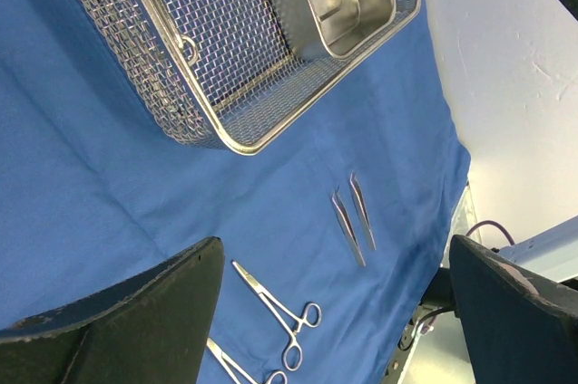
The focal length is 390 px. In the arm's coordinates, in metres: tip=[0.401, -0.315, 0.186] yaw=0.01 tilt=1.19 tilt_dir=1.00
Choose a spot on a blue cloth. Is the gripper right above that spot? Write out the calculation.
Blue cloth: pixel (83, 196)
Where the gripper would land: (123, 225)
Error right in the image ≈ -0.024 m
Error up in the image ≈ 0.018 m
Image right, in the arm's axes = (cos(yaw), sin(yaw)) = (cos(0.01), sin(0.01)) = (1.000, 0.010)
Image up, in the arm's axes = (-sin(yaw), cos(yaw)) = (-0.010, 1.000)
Move = error right * image right + error up * image up = -0.024 * (1.000, 0.010) + 0.018 * (-0.010, 1.000) = (-0.024, 0.018) m
Target = tip + move = (0.401, -0.315) + (-0.024, 0.018) = (0.377, -0.297) m
Length of the move = sqrt((-0.024)^2 + 0.018^2) = 0.030 m
Lined up (within 0.02 m)? 0.030 >= 0.02, so no
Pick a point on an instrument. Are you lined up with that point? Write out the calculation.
Instrument: pixel (302, 321)
Where the gripper would land: (123, 225)
Error right in the image ≈ 0.177 m
Error up in the image ≈ -0.109 m
Image right, in the arm's axes = (cos(yaw), sin(yaw)) = (cos(0.01), sin(0.01)) = (1.000, 0.010)
Image up, in the arm's axes = (-sin(yaw), cos(yaw)) = (-0.010, 1.000)
Move = error right * image right + error up * image up = 0.177 * (1.000, 0.010) + (-0.109) * (-0.010, 1.000) = (0.178, -0.107) m
Target = tip + move = (0.401, -0.315) + (0.178, -0.107) = (0.579, -0.422) m
Length of the move = sqrt(0.178^2 + (-0.107)^2) = 0.208 m
Lined up (within 0.02 m)? 0.208 >= 0.02, so no
